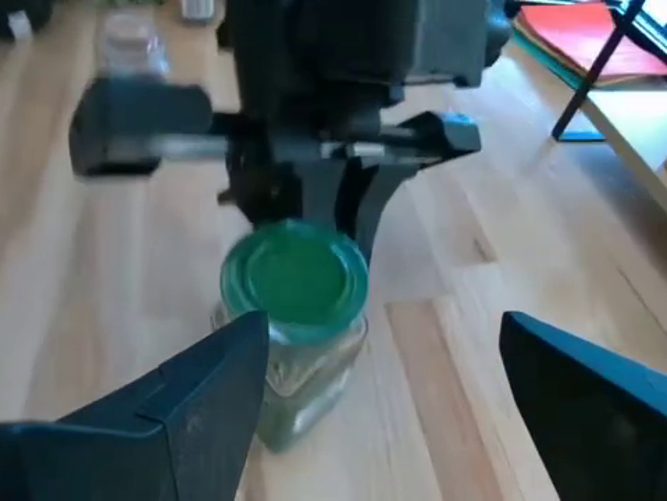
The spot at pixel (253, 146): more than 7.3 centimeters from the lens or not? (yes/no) yes
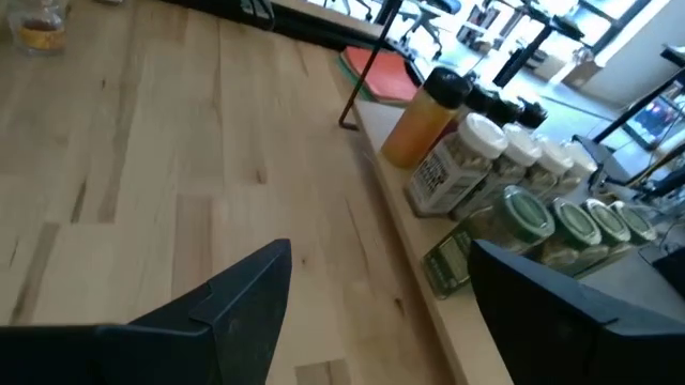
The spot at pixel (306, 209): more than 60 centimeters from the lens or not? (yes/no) no
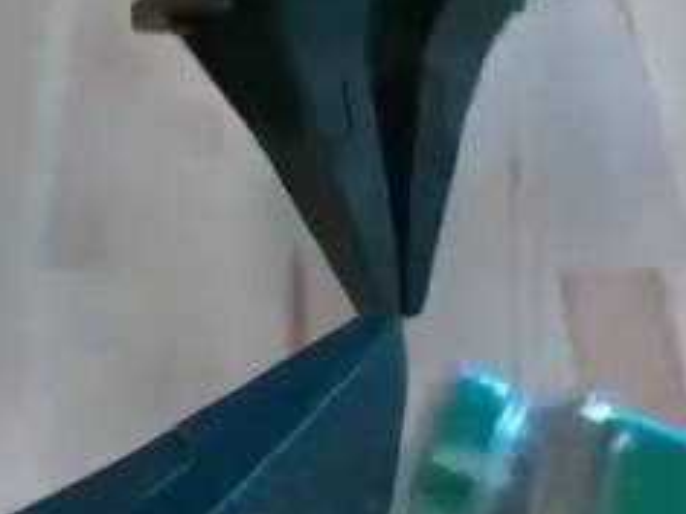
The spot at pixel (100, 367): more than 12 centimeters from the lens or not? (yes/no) yes
